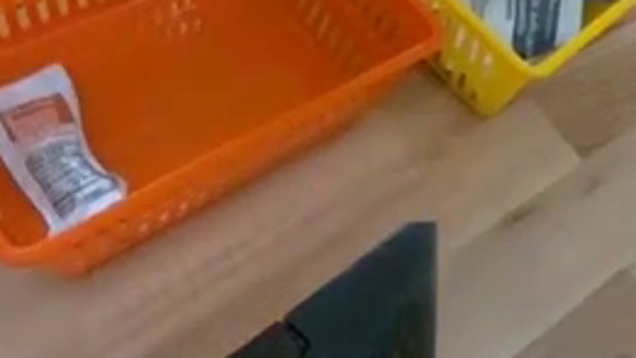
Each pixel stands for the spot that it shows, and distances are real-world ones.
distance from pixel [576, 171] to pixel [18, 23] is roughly 22 cm
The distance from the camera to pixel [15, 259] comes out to 22 cm.
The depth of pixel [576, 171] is 32 cm.
